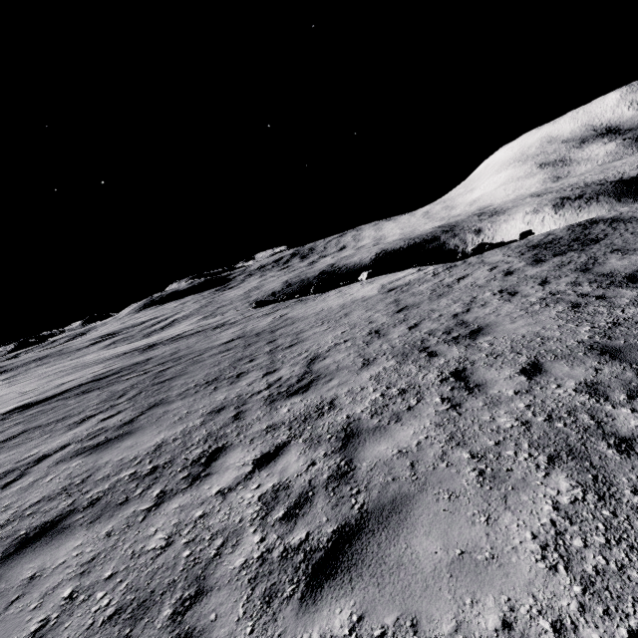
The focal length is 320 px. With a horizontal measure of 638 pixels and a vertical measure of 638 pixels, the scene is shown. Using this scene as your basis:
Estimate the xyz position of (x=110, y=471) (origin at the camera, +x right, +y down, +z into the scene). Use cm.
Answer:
(-340, 247, 519)

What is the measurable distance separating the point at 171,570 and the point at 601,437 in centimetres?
435

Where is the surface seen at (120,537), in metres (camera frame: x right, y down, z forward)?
(-2.23, 2.45, 3.58)

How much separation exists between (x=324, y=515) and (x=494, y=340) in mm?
5041

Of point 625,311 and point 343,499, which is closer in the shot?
point 343,499

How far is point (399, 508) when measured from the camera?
2.97 meters

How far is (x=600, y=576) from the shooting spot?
6.64 ft

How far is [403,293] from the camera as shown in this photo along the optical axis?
14.0 metres

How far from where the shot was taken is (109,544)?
351 cm

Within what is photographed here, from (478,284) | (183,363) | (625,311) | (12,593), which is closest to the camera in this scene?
(12,593)

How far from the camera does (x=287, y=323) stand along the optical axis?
15.4 meters

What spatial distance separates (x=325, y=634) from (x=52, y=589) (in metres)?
2.85

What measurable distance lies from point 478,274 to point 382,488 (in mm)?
11863

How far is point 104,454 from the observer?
5.87 m

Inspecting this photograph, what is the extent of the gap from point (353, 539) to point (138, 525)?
262 centimetres

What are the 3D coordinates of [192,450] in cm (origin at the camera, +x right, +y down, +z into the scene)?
(-208, 216, 525)

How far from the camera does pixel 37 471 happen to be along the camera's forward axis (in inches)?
233

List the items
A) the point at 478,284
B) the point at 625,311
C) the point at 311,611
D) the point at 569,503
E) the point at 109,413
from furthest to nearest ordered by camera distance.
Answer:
the point at 478,284 → the point at 109,413 → the point at 625,311 → the point at 569,503 → the point at 311,611

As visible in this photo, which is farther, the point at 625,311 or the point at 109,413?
the point at 109,413

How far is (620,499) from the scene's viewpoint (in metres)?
2.50

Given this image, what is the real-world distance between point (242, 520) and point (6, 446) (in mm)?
8574

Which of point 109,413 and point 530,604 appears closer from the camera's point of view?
point 530,604

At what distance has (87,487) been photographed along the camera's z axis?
4836 mm
